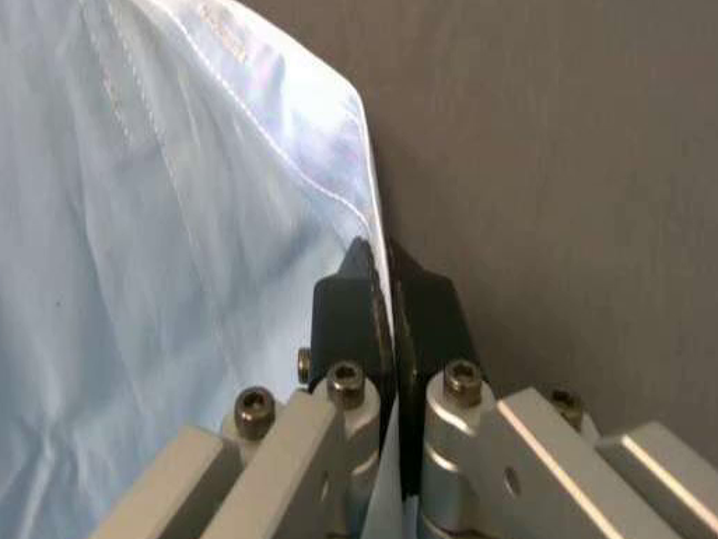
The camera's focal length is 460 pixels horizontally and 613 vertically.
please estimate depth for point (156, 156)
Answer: It's 16.9 cm away.
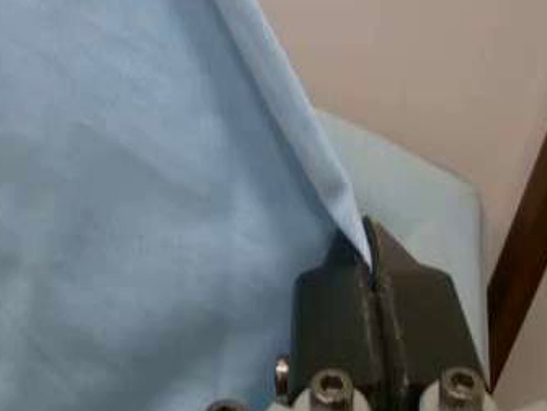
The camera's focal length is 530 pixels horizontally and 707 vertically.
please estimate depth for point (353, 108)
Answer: It's 67.7 cm away.
